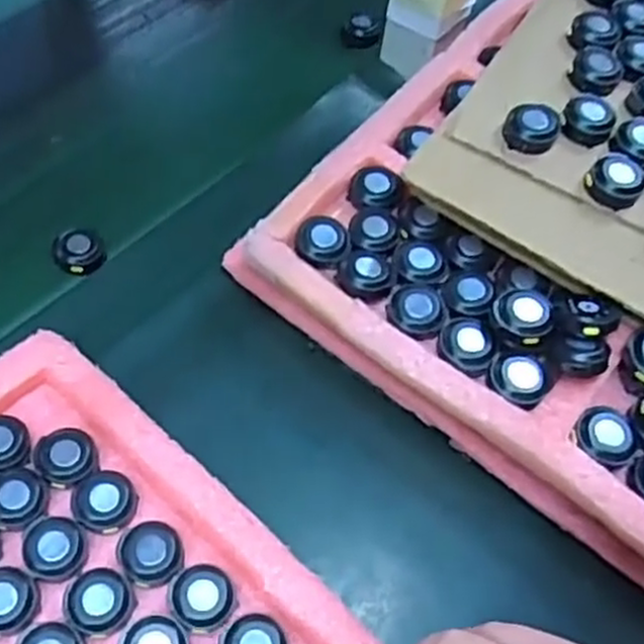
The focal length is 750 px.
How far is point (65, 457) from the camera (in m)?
0.371
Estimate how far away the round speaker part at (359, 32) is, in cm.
58.5
